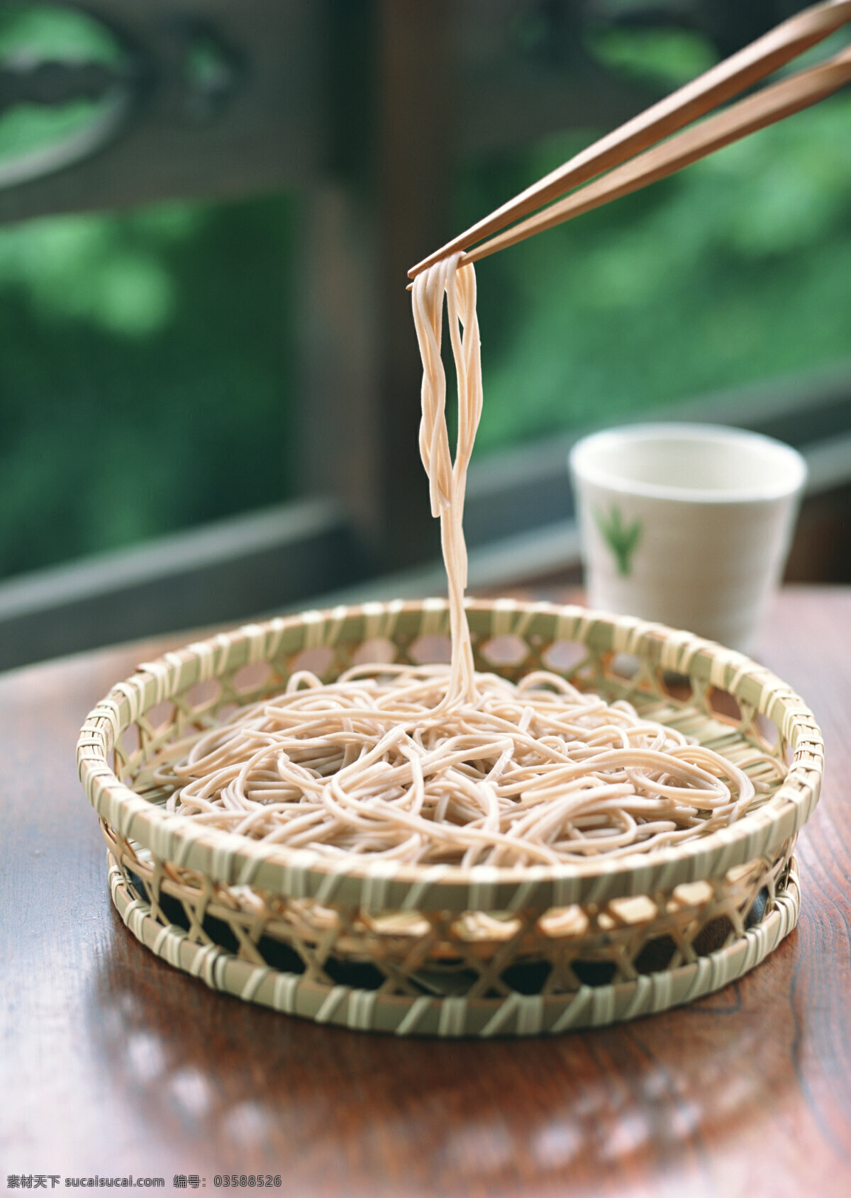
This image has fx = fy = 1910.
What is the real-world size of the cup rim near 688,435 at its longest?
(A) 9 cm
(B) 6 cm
(A) 9 cm
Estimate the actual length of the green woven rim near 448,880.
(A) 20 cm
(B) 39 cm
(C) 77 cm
(A) 20 cm
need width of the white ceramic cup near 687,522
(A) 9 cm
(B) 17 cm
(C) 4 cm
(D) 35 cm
(A) 9 cm
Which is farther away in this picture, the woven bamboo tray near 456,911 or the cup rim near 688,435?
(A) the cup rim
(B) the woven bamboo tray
(A) the cup rim
